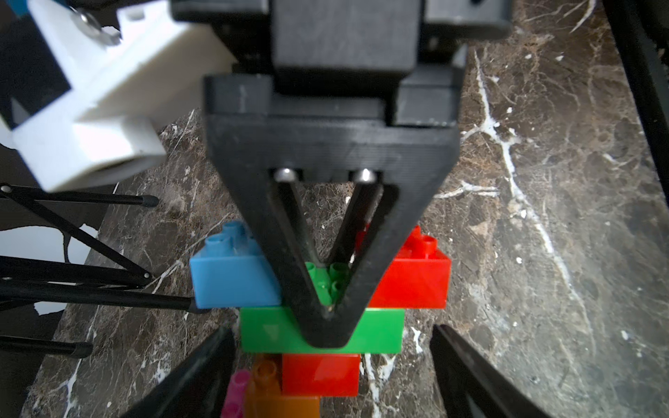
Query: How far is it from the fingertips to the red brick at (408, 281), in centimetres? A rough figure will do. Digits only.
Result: 4
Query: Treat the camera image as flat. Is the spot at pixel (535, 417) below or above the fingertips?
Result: below
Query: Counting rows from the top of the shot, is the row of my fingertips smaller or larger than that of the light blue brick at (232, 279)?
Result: larger
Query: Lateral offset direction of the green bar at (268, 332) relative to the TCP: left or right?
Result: left
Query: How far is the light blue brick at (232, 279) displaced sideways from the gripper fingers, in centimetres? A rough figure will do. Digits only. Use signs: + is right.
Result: -3
